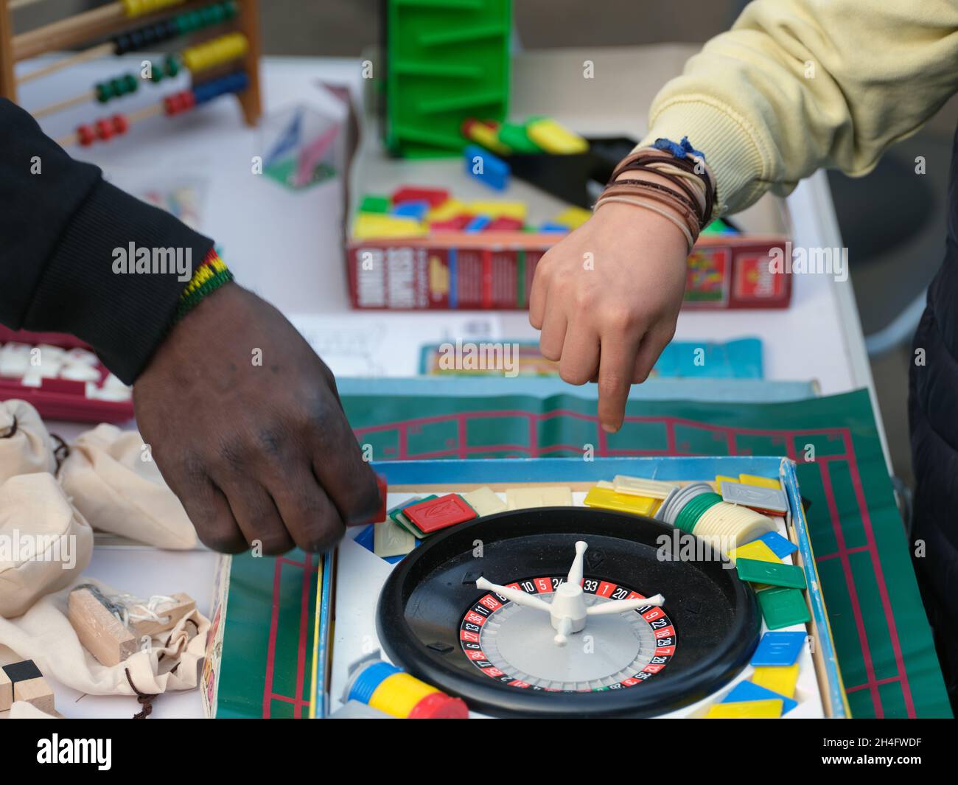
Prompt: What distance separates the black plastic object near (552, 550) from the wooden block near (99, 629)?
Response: About 26.9 centimeters, straight-line.

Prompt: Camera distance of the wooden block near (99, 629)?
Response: Looks like 105.8 centimeters.

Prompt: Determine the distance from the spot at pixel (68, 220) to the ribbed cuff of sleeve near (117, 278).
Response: My estimate is 4.1 centimeters.

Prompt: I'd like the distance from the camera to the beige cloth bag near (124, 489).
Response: It's about 116.0 centimeters away.

